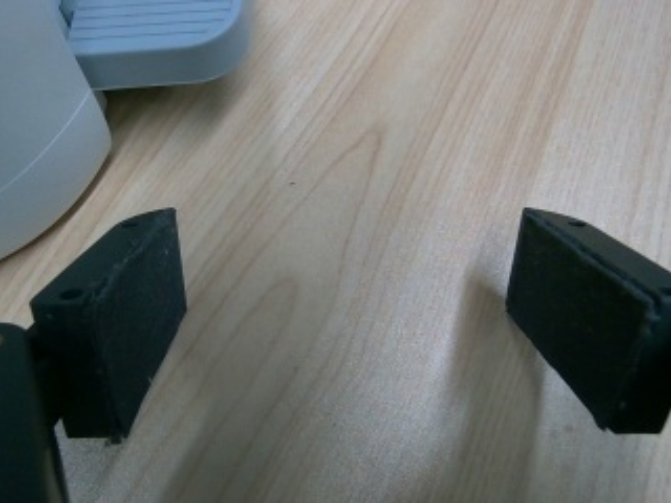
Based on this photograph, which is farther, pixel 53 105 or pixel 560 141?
pixel 560 141

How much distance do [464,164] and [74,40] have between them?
0.096m

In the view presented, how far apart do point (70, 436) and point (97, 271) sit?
2.6 centimetres

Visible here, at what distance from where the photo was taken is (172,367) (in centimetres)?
9.6

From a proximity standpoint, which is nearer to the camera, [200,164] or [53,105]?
[53,105]

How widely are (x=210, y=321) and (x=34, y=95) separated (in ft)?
0.185

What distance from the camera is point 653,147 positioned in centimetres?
12.7

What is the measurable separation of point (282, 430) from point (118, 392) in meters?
0.036

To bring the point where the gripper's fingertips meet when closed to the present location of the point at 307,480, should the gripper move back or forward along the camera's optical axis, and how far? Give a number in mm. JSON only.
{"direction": "back", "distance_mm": 20}

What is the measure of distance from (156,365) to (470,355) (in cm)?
6.5

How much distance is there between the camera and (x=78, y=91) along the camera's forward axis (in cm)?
9.2

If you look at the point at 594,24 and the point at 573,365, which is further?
the point at 594,24

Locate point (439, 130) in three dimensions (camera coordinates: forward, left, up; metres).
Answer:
(0.126, -0.028, 0.033)

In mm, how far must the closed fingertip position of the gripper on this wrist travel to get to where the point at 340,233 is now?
4

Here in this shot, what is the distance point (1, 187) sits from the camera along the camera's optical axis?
0.086 m

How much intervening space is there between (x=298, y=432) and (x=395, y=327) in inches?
1.20

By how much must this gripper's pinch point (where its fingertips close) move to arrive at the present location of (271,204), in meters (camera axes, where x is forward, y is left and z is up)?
(0.006, 0.016, 0.007)

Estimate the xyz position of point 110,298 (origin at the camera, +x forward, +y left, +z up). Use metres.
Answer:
(0.065, 0.033, -0.007)

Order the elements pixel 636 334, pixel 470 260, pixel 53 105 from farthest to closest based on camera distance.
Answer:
pixel 470 260, pixel 53 105, pixel 636 334

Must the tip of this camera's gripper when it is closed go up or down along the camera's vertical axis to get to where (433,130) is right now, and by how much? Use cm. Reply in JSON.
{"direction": "up", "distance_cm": 2.9}

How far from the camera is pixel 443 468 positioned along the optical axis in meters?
0.090

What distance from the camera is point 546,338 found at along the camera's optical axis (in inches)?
3.30

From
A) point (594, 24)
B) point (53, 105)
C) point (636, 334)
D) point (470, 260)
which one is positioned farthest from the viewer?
point (594, 24)

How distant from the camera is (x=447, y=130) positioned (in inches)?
4.98

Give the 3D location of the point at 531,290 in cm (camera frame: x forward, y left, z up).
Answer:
(8.7, -3.7, -0.7)

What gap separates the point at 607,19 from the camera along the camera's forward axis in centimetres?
14.9

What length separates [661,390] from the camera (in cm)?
6.6
